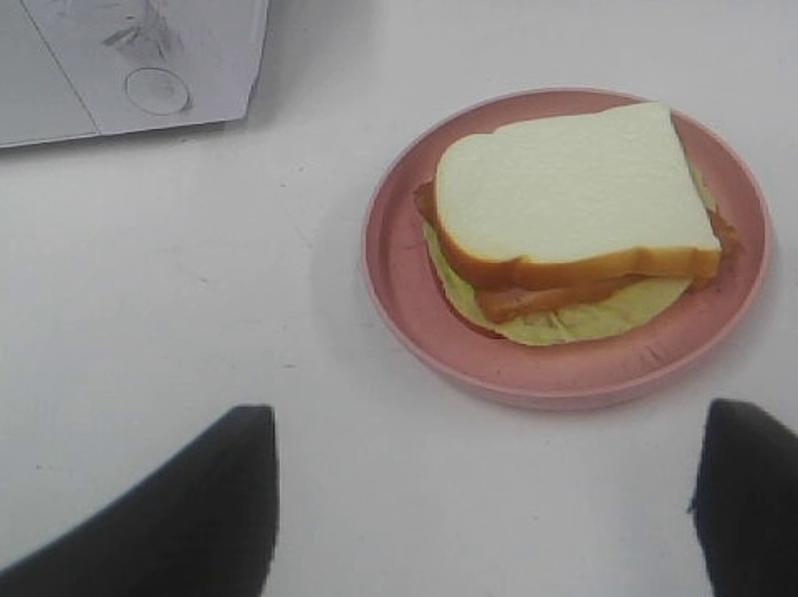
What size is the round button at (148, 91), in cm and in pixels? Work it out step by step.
Actual size ≈ 3.5 cm
Edges: (126, 91), (187, 91)
Apparent size = 187 − 126 = 61 px
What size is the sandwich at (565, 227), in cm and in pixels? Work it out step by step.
Actual size ≈ 13.9 cm
Edges: (432, 261), (707, 193)
Apparent size = √((707 − 432)² + (261 − 193)²) = 283 px
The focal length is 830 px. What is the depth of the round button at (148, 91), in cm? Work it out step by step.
Depth = focal length × actual size / apparent size = 830 × 3.5 / 61 = 47.6 cm
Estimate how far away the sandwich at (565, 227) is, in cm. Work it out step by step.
Depth = focal length × actual size / apparent size = 830 × 13.9 / 283 = 40.8 cm
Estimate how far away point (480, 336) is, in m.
0.407
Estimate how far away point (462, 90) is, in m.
0.549
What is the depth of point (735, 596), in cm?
10.8
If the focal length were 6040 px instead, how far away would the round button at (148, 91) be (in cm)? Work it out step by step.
Depth = focal length × actual size / apparent size = 6040 × 3.5 / 61 = 346.6 cm
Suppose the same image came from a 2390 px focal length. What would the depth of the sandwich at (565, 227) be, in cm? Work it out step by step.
Depth = focal length × actual size / apparent size = 2390 × 13.9 / 283 = 117.4 cm
